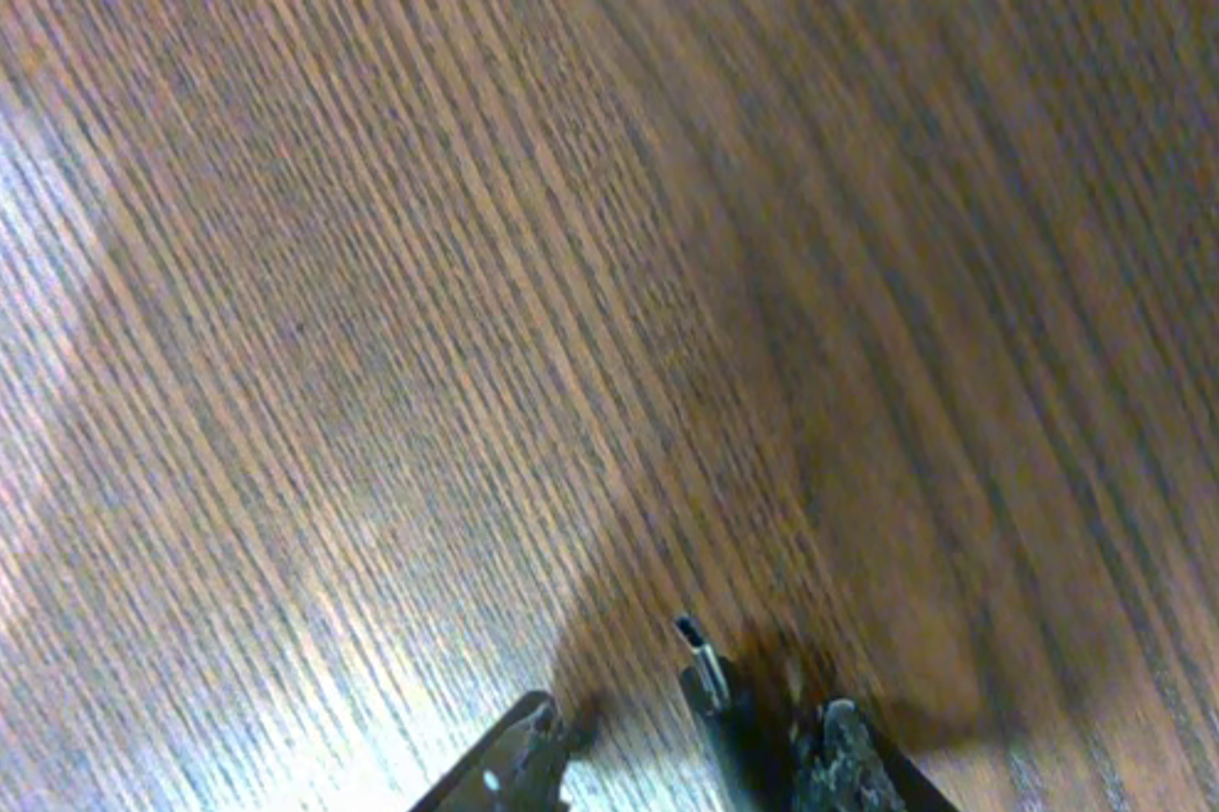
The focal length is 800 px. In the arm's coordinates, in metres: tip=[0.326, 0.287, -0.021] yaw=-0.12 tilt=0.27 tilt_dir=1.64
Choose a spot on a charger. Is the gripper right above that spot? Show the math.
Charger: pixel (697, 655)
Going straight down, the gripper lands at: (691, 736)
Error right in the picture ≈ 0.001 m
Error up in the picture ≈ 0.012 m
Picture right, in the arm's axes = (cos(yaw), sin(yaw)) = (cos(-0.12), sin(-0.12)) = (0.993, -0.120)
Picture up, in the arm's axes = (-sin(yaw), cos(yaw)) = (0.120, 0.993)
Move = error right × picture right + error up × picture up = 0.001 × (0.993, -0.120) + 0.012 × (0.120, 0.993) = (0.002, 0.012) m
Target = tip + move = (0.326, 0.287) + (0.002, 0.012) = (0.328, 0.299) m
Distance to move = √(0.002² + 0.012²) = 0.012 m
Lined up (within 0.02 m)? 0.012 < 0.02, so yes
